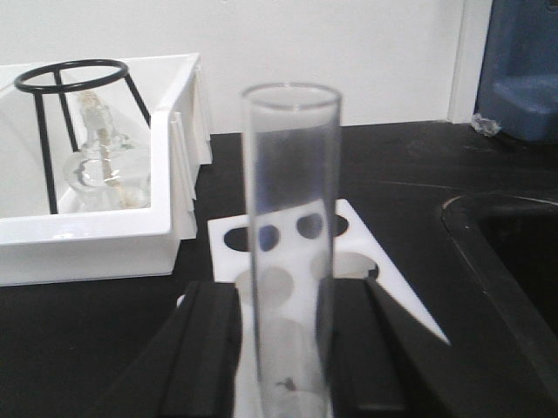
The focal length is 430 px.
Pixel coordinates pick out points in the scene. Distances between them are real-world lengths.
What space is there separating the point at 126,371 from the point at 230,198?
13.15 inches

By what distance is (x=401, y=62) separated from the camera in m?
0.514

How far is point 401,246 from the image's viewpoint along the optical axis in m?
0.336

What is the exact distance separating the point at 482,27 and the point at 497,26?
1.6 centimetres

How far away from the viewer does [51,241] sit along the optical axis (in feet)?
0.897

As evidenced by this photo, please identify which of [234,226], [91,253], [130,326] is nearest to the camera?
[234,226]

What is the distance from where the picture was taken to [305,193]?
3.53 inches

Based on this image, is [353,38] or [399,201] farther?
[353,38]

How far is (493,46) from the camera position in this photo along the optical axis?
48.1cm

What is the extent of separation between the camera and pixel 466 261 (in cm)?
31.5

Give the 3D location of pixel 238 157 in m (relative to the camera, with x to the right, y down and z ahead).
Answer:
(-0.044, -0.044, 0.489)

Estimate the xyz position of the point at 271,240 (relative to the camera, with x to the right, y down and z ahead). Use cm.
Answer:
(-0.1, 1.0, 9.4)

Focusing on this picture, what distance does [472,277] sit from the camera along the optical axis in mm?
301

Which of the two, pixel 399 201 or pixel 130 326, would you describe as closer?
pixel 130 326

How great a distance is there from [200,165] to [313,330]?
39.7 cm

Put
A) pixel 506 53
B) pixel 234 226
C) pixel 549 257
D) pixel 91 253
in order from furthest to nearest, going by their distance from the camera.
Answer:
pixel 506 53, pixel 549 257, pixel 91 253, pixel 234 226

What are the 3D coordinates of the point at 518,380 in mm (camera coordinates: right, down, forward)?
(129, 98, 231)

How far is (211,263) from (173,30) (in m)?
0.304

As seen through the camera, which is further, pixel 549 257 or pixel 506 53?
pixel 506 53

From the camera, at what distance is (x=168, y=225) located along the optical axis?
0.272 m

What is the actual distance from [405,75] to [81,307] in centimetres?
42.9

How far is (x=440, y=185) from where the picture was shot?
41.2cm
